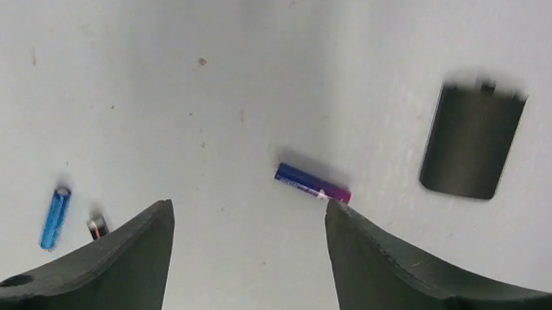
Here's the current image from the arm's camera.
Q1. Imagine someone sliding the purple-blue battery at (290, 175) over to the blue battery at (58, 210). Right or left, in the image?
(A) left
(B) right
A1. (A)

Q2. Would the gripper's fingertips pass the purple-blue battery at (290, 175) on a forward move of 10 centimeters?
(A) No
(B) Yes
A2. (B)

